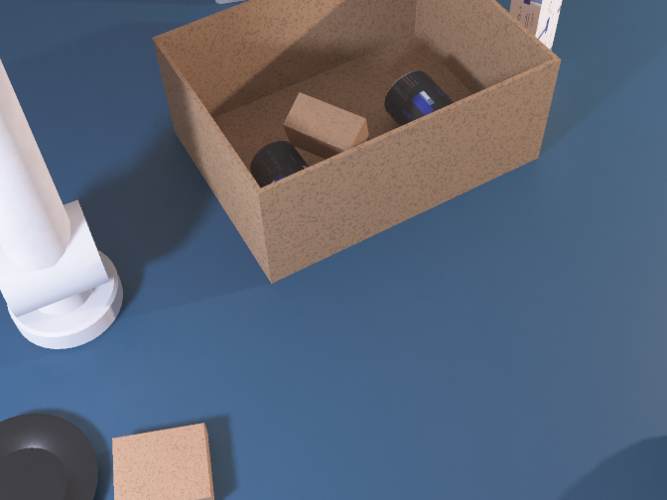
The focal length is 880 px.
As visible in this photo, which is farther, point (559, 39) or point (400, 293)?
point (559, 39)

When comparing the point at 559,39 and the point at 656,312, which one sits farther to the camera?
the point at 559,39

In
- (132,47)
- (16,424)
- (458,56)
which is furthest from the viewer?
(132,47)

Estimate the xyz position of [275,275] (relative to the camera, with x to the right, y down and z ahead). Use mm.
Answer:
(-71, 31, 1073)

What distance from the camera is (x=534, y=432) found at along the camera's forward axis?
958 millimetres

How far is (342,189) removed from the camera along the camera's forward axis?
1.019 metres

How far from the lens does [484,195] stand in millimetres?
1155

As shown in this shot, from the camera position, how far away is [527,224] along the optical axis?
112.5 centimetres

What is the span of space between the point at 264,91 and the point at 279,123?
60 mm

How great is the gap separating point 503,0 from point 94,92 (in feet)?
2.110

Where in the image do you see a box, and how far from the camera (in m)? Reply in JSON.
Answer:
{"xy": [324, 127], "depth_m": 1.070}

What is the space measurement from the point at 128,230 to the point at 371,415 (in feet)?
1.329

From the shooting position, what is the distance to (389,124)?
1.233 meters

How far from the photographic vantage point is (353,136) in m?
1.063

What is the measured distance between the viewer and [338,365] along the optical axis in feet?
3.320

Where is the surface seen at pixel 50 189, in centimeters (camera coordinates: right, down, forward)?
(-28.9, -6.1, 89.0)

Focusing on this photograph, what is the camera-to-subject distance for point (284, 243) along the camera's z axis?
1035mm

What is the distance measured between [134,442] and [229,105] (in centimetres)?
52.3
